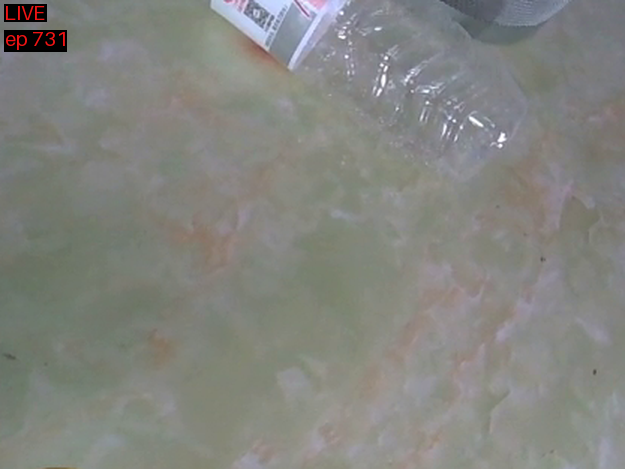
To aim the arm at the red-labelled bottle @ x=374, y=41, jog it 0.005 m to the left and 0.037 m up.
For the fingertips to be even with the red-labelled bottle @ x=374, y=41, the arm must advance 0.213 m.
